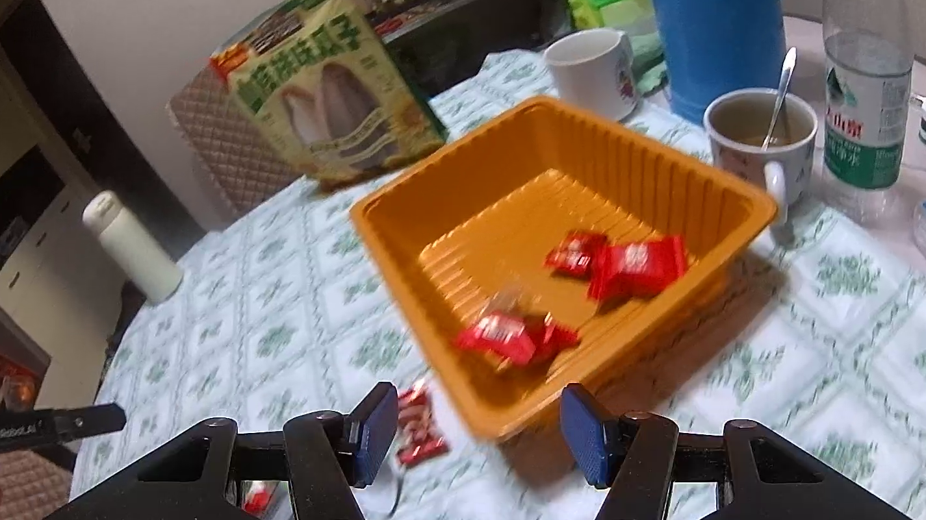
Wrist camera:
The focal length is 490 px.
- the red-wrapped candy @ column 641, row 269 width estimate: 0.035 metres
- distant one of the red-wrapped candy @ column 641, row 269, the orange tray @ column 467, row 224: The orange tray
